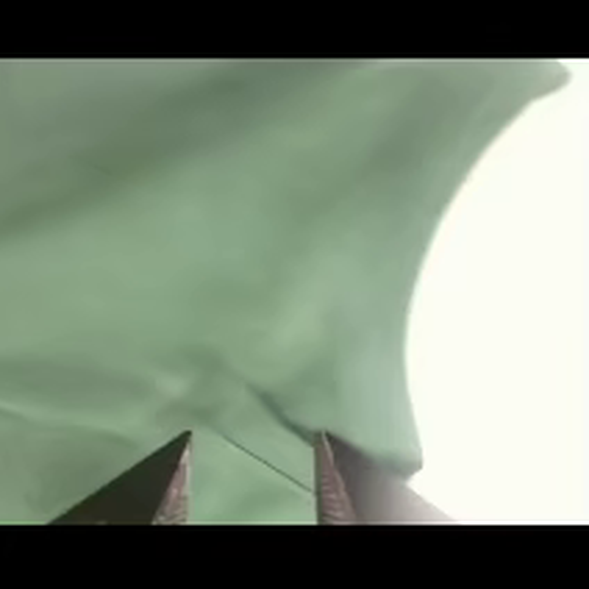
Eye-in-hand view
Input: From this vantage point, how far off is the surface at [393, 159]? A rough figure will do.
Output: 23 centimeters
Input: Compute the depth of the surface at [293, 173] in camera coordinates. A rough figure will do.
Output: 23 centimeters
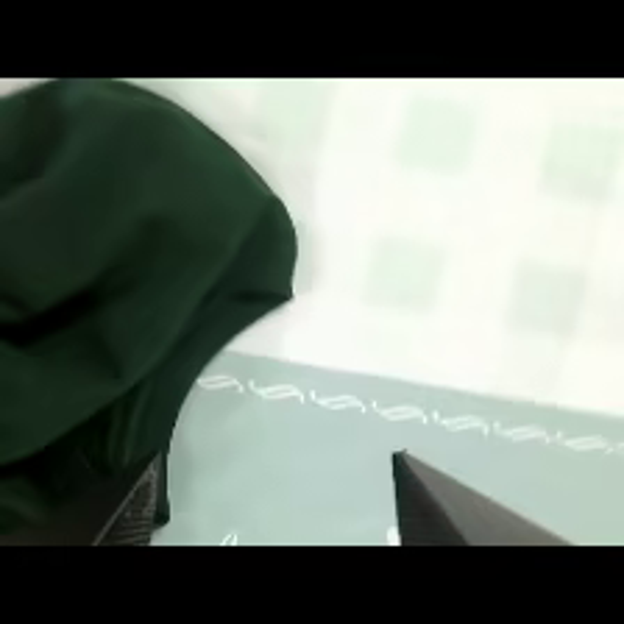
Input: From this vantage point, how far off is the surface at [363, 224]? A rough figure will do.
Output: 37 centimeters
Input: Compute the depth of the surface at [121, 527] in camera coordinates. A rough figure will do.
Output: 16 centimeters
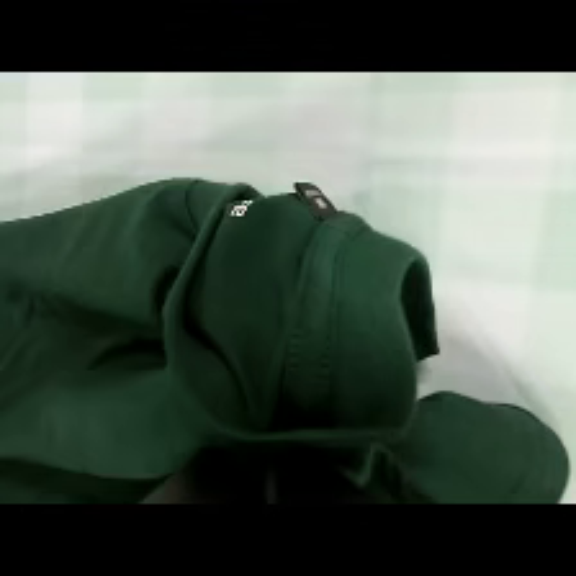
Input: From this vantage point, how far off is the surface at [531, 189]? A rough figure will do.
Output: 25 centimeters
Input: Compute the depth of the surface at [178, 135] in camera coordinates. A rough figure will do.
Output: 31 centimeters
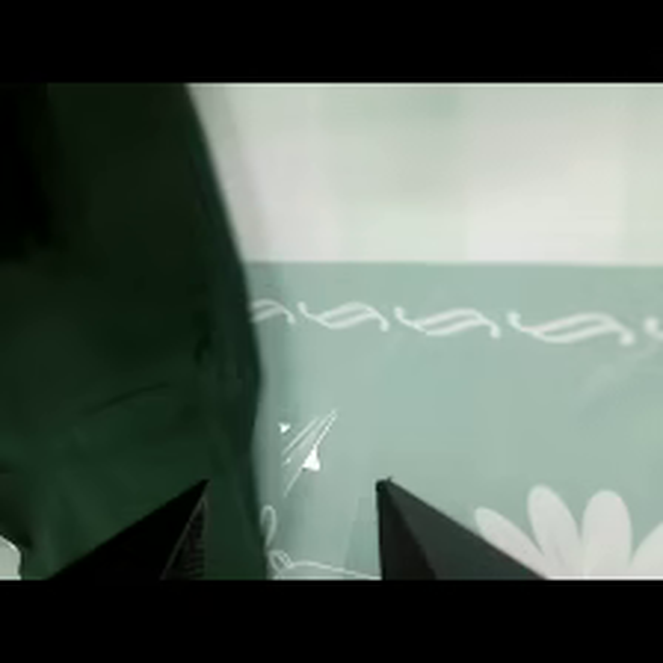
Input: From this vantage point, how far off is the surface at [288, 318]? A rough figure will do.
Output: 24 centimeters
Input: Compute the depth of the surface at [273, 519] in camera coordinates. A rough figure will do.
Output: 29 centimeters
